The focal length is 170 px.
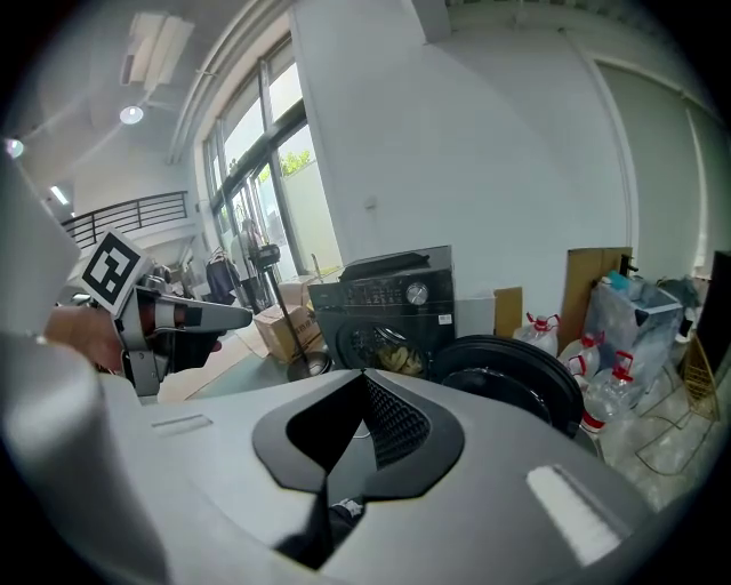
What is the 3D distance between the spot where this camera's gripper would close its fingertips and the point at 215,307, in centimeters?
15.1

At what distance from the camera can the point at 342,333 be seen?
0.73 metres

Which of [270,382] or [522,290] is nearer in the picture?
[522,290]

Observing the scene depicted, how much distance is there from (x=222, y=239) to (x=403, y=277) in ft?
14.83

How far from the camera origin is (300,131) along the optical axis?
152.7 cm

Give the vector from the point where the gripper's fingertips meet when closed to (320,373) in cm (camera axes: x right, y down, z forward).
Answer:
(-36.1, 62.8, 117.0)

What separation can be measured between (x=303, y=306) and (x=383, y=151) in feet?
4.92

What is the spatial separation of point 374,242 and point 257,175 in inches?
89.96

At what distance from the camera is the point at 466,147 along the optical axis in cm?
78.5

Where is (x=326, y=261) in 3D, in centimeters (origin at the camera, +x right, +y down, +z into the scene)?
(-46.7, -31.3, 196.1)

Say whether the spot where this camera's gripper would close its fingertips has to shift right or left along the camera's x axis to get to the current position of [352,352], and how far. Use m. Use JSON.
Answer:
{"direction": "left", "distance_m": 0.061}

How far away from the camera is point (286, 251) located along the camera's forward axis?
225.0 cm

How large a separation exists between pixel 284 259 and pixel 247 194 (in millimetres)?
1361

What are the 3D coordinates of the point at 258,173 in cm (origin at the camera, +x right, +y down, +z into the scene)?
(-159.0, -170.0, 203.2)

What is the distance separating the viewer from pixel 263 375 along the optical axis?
1400 mm

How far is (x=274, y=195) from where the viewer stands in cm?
200.1

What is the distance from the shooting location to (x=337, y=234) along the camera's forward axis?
1415 millimetres

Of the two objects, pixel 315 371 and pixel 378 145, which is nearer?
pixel 378 145

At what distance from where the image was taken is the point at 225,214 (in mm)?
2807

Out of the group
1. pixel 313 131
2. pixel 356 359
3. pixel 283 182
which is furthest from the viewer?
pixel 283 182

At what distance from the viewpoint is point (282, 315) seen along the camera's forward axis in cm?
147.7

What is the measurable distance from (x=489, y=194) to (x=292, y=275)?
236.4 cm

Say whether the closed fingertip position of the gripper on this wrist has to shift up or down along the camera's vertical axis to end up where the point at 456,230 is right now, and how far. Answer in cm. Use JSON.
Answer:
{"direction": "up", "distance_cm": 42.3}

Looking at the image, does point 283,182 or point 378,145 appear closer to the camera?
point 378,145

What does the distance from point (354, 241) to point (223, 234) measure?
145.34 inches

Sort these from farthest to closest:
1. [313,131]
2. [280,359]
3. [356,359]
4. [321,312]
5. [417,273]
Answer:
1. [280,359]
2. [313,131]
3. [356,359]
4. [321,312]
5. [417,273]

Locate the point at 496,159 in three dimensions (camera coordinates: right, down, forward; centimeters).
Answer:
(76.8, -76.1, 73.4)
